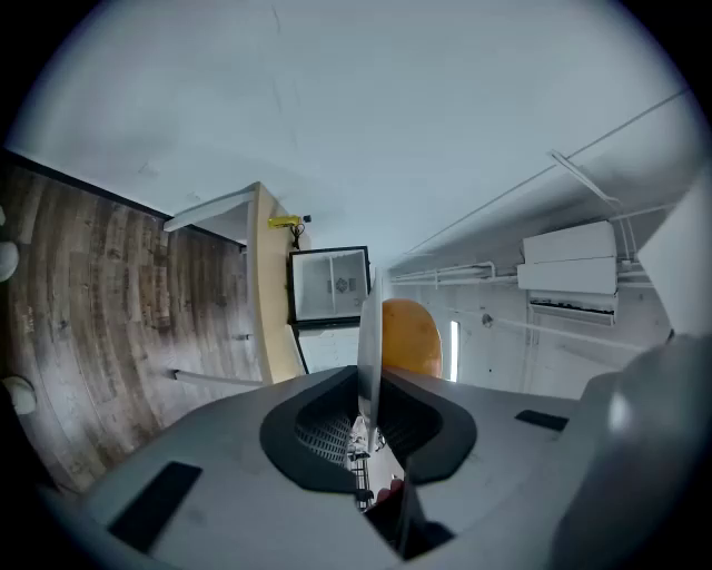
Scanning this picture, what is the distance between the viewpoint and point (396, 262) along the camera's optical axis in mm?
3861

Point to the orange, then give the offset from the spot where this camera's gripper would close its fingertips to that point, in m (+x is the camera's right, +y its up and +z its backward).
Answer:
[409,340], offset (0.030, 0.012, -0.007)

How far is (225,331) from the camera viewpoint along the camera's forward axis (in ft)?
3.789

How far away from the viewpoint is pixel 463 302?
3225mm

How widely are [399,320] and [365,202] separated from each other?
3.160 ft

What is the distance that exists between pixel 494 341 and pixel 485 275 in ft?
4.845

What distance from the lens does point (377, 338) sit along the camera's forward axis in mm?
93

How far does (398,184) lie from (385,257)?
247.4 centimetres

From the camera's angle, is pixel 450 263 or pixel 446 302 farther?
pixel 446 302

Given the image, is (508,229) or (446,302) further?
(446,302)

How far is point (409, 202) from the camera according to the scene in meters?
0.954

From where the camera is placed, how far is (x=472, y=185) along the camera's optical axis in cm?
72.2

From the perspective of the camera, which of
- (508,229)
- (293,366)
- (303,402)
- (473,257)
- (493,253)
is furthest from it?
(473,257)

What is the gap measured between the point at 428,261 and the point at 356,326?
321.0 cm

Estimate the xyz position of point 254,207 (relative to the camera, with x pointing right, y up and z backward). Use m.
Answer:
(-0.436, 0.321, -0.600)

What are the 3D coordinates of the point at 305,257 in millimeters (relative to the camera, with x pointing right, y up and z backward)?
(-302, 152, -924)

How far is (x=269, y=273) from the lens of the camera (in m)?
0.696

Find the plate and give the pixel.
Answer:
(371, 323)

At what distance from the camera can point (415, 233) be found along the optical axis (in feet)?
5.377
